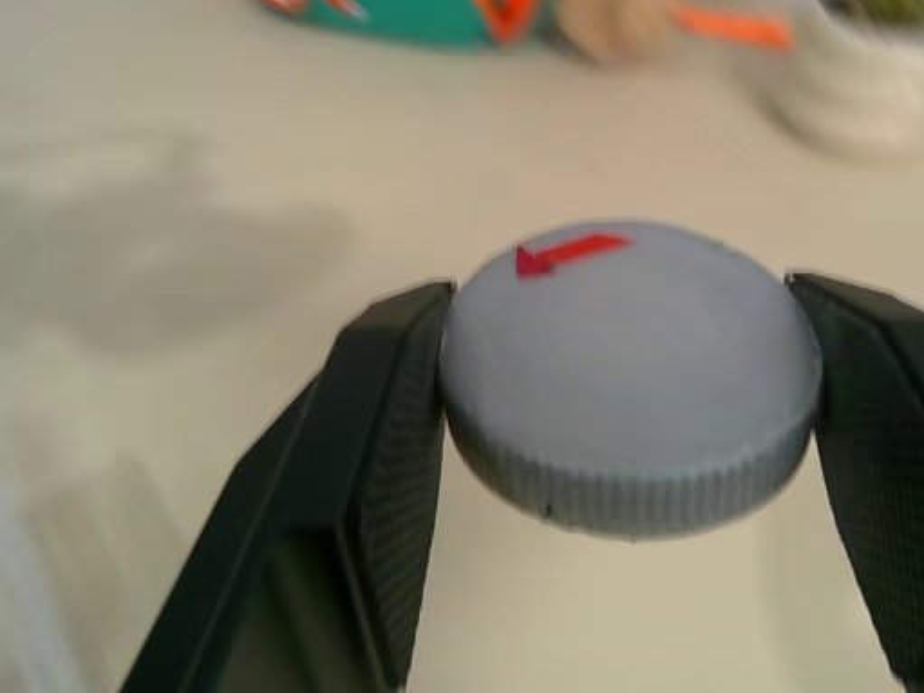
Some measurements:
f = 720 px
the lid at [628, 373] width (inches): 1.8
